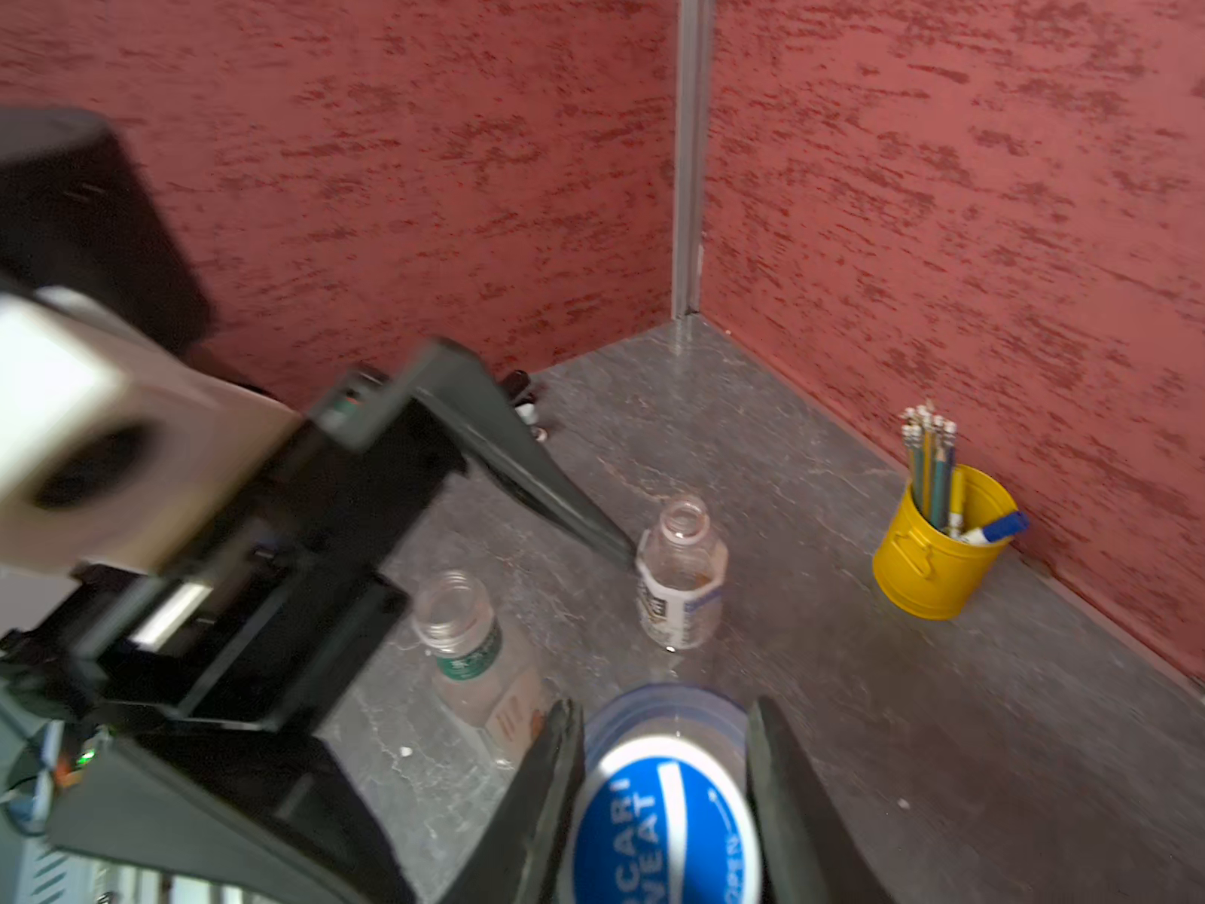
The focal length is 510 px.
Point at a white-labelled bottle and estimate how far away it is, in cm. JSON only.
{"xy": [680, 582], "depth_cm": 33.0}
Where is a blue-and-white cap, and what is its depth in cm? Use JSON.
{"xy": [665, 822], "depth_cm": 7.9}
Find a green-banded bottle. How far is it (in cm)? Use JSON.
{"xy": [465, 641], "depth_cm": 28.7}
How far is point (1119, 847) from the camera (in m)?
0.38
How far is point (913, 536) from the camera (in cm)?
44.9
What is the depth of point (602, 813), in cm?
8.0
